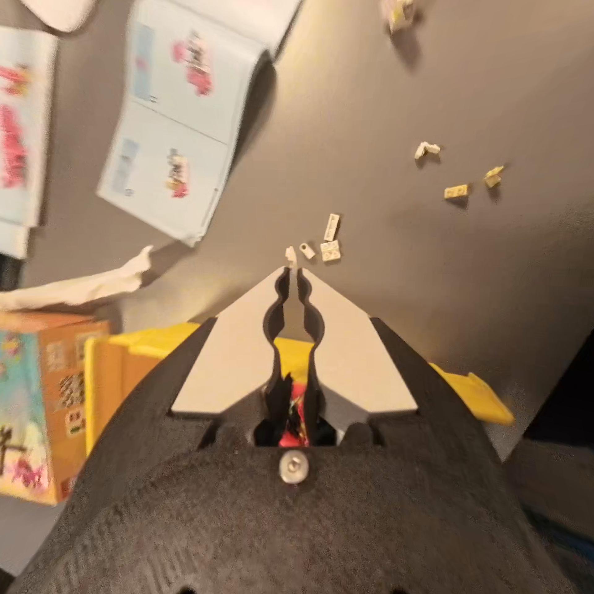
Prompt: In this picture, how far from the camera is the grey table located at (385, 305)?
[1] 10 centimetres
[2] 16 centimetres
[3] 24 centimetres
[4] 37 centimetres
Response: [3]

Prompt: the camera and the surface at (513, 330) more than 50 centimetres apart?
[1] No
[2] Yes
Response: [1]

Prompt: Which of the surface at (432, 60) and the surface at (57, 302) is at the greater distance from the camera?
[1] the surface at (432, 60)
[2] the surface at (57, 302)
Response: [2]

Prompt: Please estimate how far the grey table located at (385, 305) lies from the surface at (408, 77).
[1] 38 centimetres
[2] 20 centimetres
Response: [2]

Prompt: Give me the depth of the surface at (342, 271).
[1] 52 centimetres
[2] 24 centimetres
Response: [2]

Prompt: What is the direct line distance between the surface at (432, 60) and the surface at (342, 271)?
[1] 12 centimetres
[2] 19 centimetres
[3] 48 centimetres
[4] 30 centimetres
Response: [2]

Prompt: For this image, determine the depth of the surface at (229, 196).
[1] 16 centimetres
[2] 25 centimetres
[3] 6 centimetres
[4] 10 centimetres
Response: [2]

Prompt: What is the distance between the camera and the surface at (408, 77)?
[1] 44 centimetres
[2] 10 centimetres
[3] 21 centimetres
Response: [3]

